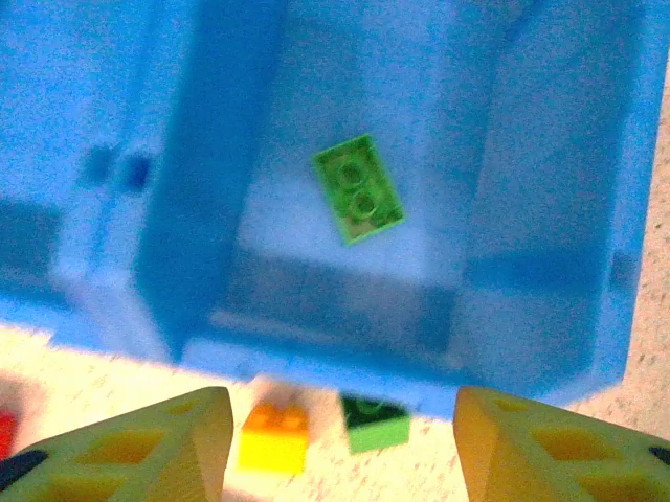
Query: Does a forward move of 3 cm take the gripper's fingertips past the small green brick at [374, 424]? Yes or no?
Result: No.
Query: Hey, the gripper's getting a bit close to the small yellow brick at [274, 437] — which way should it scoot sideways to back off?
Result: Right.
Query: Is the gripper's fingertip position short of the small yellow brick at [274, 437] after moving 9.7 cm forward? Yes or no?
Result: No.
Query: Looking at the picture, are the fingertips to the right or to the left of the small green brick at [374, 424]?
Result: Left.
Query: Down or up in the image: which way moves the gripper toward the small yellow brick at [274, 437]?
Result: Down.
